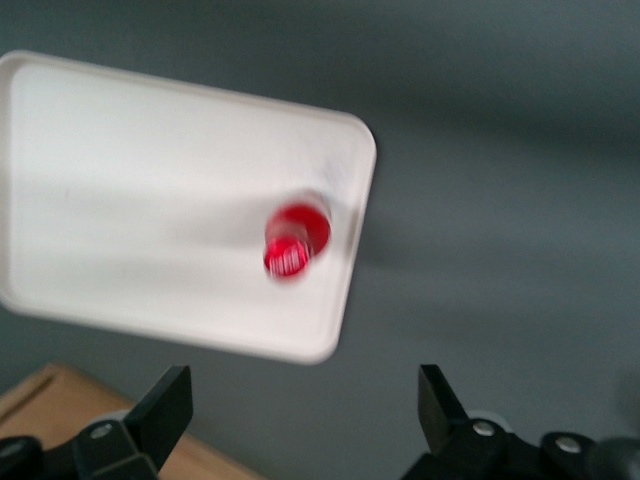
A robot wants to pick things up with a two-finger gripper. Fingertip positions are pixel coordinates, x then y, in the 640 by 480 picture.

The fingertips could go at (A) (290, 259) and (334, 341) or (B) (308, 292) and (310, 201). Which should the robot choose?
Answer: B

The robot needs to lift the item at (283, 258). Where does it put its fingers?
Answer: [[288, 300], [299, 192]]

